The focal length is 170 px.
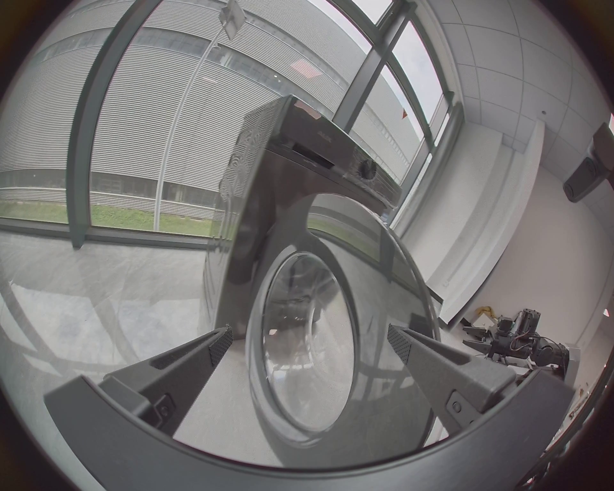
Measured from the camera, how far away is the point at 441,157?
1.751 meters

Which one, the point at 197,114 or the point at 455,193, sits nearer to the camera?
the point at 197,114

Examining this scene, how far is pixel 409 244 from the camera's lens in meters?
2.403

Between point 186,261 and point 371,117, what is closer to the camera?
point 186,261

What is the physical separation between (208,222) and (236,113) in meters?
0.697

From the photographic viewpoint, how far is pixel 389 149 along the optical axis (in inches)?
59.26

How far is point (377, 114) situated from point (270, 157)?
4.897 feet

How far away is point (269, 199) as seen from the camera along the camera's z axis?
35.2cm

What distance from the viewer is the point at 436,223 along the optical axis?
2121mm

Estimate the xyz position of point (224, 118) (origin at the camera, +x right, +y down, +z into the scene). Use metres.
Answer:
(-0.448, -0.693, 0.715)

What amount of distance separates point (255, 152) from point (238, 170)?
0.110 metres

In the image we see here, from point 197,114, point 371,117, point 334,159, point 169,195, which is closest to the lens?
point 334,159

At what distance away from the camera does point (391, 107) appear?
119.1 cm

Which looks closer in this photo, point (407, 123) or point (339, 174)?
point (339, 174)

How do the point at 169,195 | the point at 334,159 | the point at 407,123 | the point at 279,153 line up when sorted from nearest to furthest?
the point at 279,153
the point at 334,159
the point at 169,195
the point at 407,123

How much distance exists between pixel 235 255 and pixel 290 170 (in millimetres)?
238

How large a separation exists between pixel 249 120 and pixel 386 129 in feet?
4.930

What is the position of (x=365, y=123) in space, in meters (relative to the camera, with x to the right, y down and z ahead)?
(0.495, -1.018, 1.161)

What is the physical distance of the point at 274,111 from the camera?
28.2 centimetres

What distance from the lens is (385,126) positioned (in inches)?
50.79

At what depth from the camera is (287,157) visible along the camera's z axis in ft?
1.033

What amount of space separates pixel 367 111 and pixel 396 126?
52.2 cm

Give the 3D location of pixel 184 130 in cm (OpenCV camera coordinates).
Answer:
(-64.3, -60.4, 63.9)
